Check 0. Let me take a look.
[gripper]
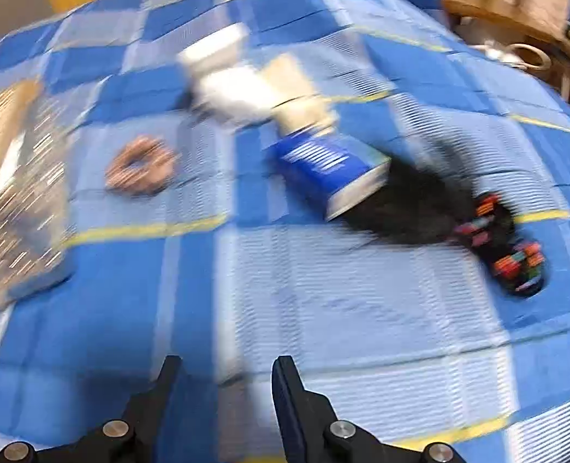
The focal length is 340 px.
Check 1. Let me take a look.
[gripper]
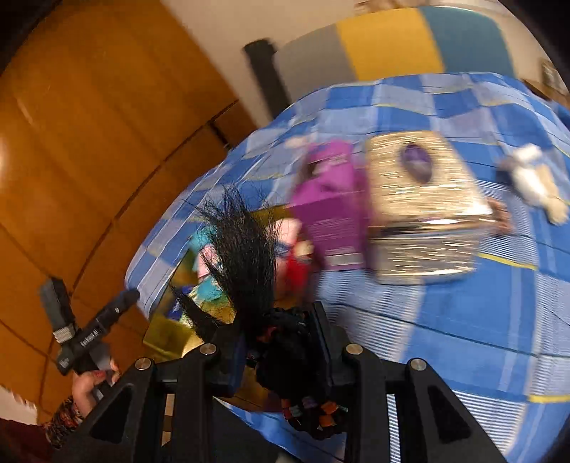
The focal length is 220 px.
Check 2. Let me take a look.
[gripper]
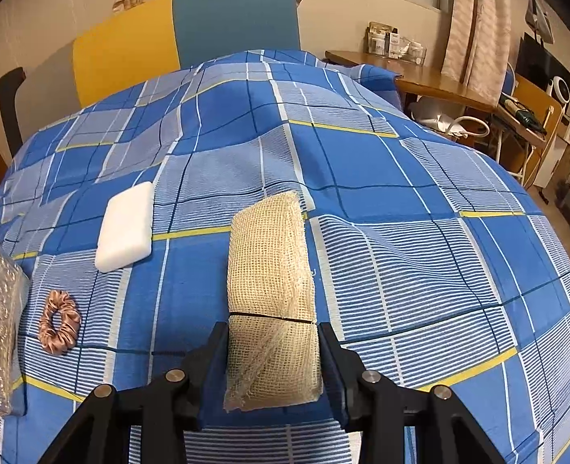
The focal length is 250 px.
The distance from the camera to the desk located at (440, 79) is 82.4 cm.
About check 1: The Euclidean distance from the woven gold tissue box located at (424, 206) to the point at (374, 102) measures 54.3 cm.
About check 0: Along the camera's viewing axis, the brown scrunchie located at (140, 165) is 26.3 cm out.
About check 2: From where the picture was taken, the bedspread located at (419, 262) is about 19.4 cm away.
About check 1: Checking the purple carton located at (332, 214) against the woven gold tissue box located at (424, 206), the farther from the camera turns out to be the purple carton.
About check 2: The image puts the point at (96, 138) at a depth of 41.3 cm.
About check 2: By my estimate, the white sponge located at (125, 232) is 18.5 cm from the camera.
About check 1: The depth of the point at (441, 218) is 13.7 cm.
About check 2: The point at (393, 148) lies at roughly 31.0 cm from the camera.
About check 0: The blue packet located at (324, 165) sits 22.8 cm from the camera.
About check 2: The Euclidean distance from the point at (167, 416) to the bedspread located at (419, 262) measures 21.1 cm.
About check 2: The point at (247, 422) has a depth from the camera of 11.9 cm.
